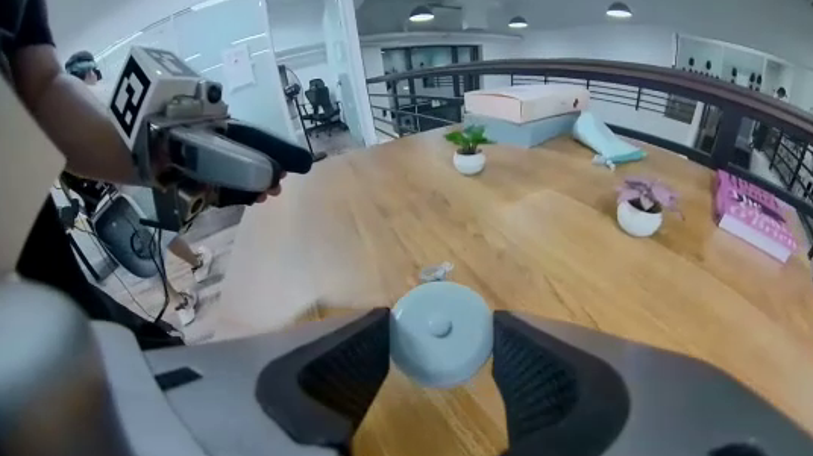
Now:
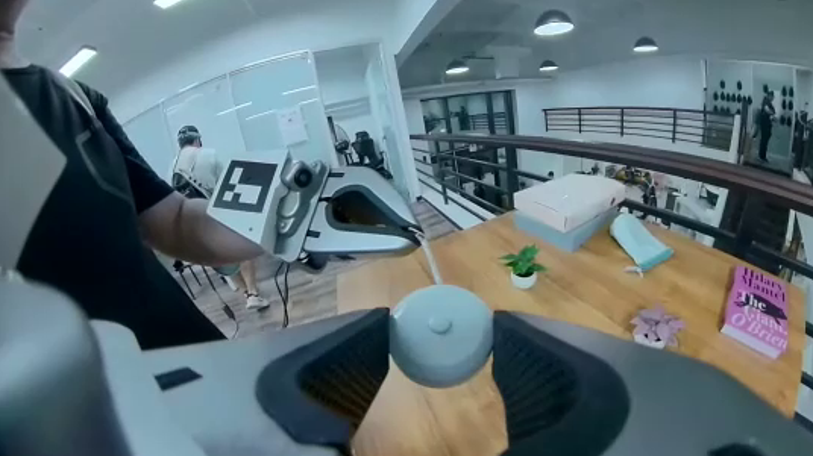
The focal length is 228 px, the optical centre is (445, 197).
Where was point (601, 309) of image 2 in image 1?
[568, 193]
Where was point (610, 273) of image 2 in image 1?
[576, 165]
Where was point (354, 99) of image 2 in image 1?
[309, 45]
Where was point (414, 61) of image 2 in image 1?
[377, 7]
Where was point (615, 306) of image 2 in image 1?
[585, 191]
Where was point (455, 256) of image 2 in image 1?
[393, 155]
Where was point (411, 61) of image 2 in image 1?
[373, 5]
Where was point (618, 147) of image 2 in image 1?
[581, 61]
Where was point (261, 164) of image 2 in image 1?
moved
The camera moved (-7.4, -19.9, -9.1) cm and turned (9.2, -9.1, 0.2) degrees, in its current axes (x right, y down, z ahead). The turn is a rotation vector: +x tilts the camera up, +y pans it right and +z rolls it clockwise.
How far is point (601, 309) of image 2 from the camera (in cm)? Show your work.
Same point in image 1: (568, 193)
Lens distortion: too large to triangulate
Estimated depth ≈ 41.4 cm
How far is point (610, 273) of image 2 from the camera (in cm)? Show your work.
Same point in image 1: (576, 165)
Lens distortion: too large to triangulate
Estimated depth ≈ 50.2 cm
